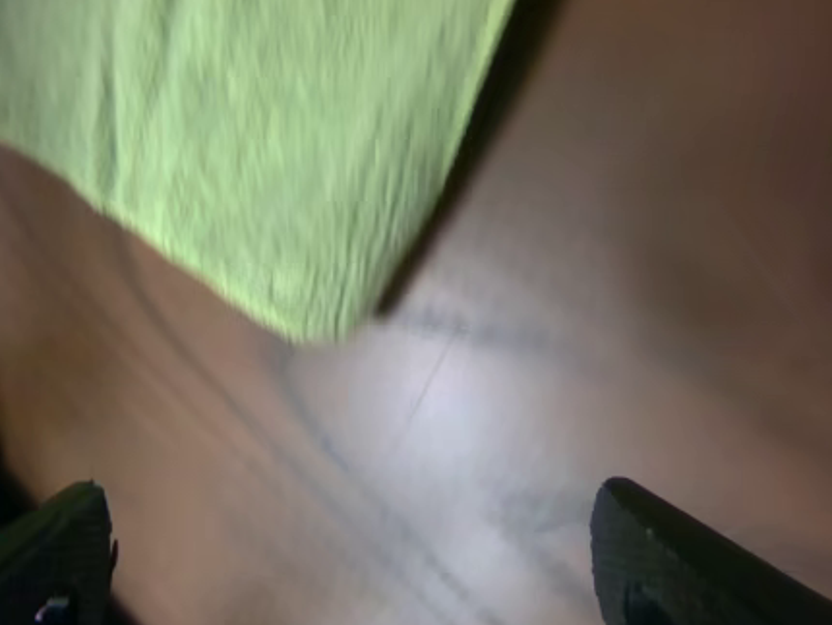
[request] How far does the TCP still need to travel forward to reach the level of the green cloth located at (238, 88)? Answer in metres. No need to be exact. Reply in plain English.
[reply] The gripper's remaining advance to be level with the green cloth located at (238, 88) is 0.15 m.
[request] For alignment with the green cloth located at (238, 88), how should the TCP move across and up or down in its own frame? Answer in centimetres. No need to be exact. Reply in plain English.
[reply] In the gripper's frame, pointing the fingers straight at the green cloth located at (238, 88) calls for a shift of 4 cm to the left and 5 cm up.
